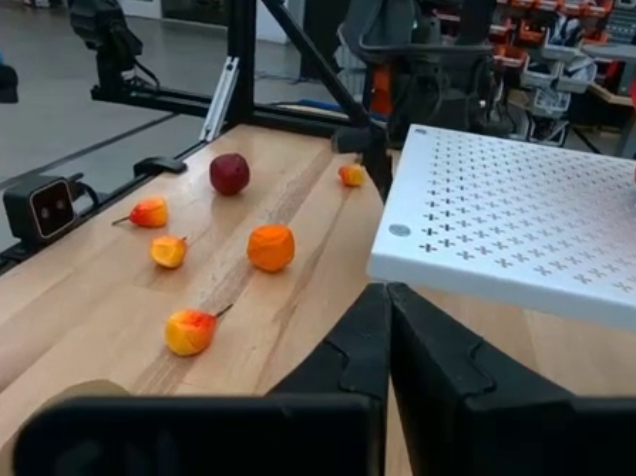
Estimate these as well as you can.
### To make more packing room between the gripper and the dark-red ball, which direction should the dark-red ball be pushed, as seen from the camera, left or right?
left

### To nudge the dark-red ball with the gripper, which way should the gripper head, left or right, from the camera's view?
left

